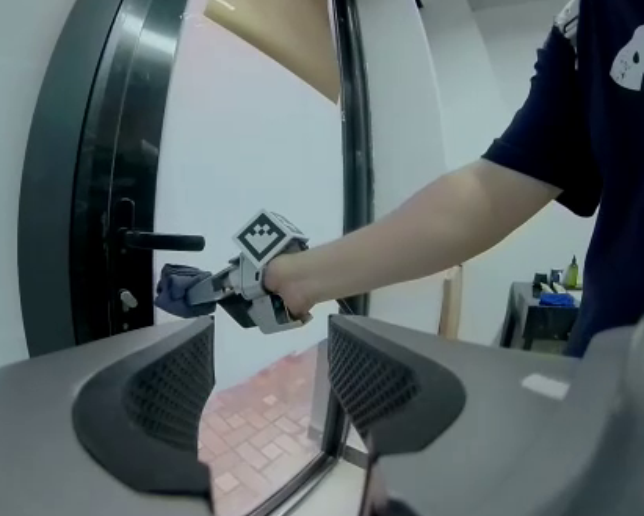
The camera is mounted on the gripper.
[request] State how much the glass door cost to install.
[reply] I can't tell the door's installation cost from a photo.
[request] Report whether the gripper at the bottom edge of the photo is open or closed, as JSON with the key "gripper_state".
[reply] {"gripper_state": "open"}
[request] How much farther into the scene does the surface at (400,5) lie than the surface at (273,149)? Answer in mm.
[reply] 199
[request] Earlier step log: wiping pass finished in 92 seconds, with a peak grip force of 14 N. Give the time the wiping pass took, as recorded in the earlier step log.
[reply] The wiping pass took 92 seconds.
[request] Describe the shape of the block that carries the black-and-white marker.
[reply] Roughly a cube
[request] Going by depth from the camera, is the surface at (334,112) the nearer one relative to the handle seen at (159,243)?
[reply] no
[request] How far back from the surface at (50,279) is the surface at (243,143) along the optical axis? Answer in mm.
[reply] 282
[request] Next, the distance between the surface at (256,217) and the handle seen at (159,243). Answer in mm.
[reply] 142
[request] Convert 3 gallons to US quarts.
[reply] 3 US gallons equals 12 US quarts.
